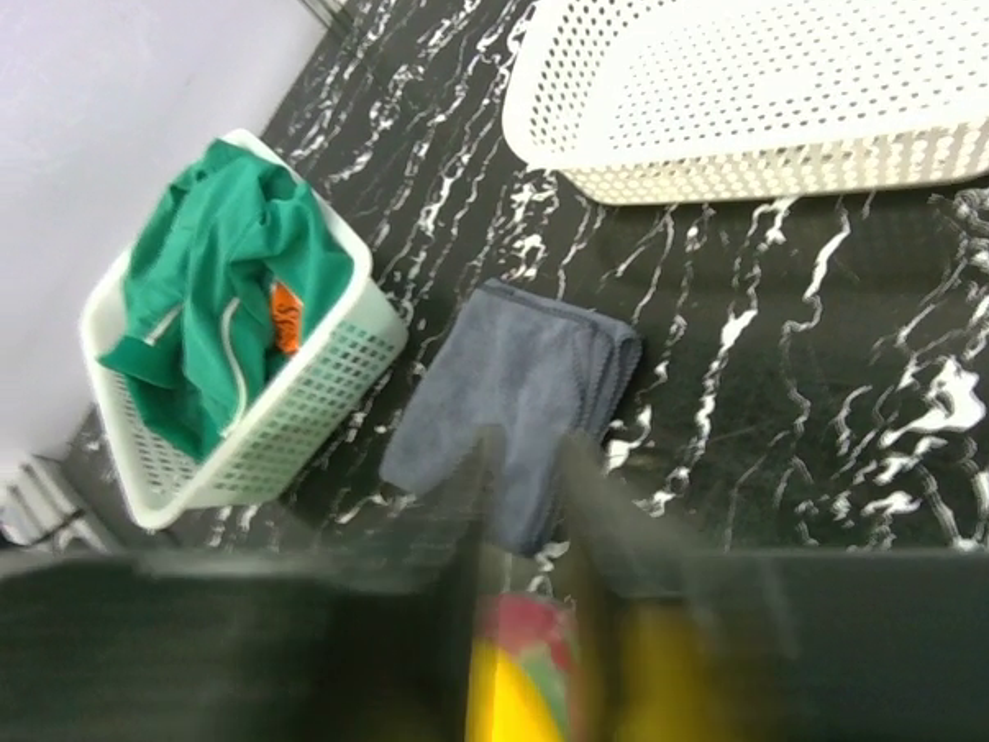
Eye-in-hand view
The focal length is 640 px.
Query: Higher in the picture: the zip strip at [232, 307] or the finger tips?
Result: The zip strip at [232, 307].
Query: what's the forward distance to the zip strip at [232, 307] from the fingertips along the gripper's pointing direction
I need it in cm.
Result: About 27.8 cm.
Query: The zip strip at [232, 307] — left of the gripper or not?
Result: Yep.
